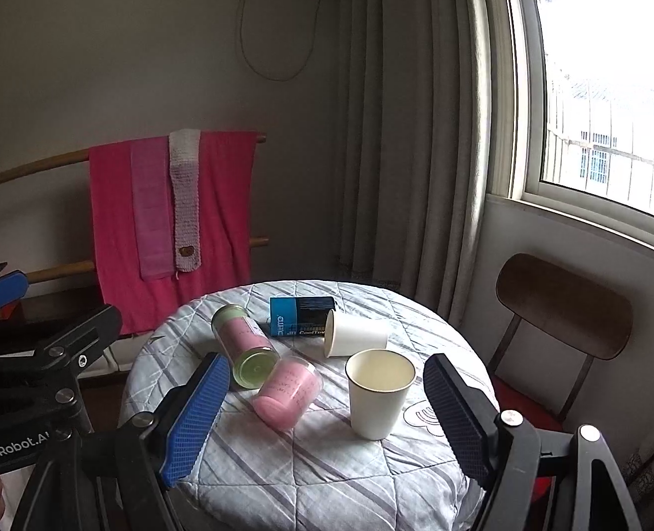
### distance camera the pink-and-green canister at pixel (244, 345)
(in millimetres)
~368 mm

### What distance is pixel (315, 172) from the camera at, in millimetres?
~1652 mm

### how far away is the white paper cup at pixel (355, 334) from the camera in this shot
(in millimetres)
~433 mm

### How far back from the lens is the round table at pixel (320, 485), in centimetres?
~24.3 cm

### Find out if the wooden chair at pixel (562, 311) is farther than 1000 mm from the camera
no

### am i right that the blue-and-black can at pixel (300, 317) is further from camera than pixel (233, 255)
no

